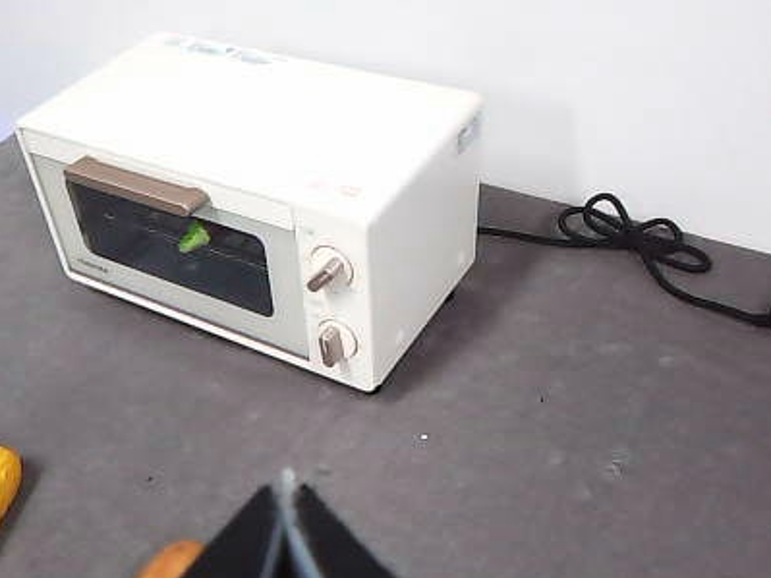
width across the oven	0.263 meters
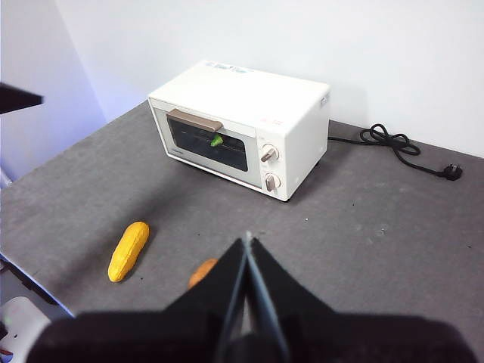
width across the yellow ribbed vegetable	0.048 meters
